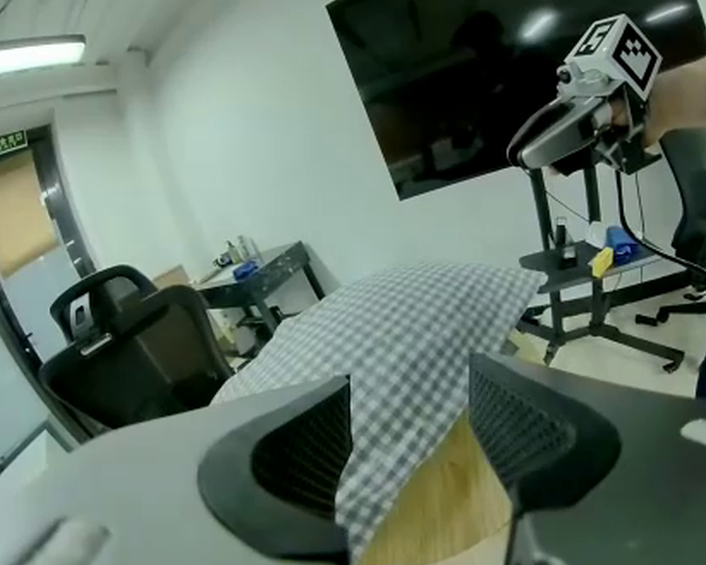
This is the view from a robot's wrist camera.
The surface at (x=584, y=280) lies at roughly 0.613 m from the camera.
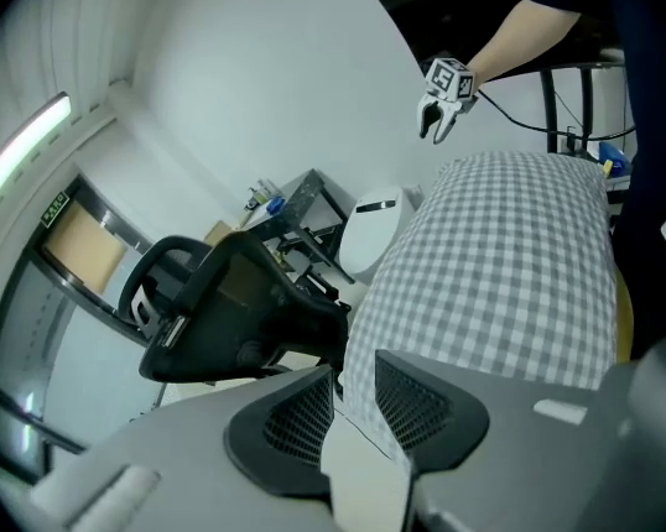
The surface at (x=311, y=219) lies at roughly 1.725 m from the camera.
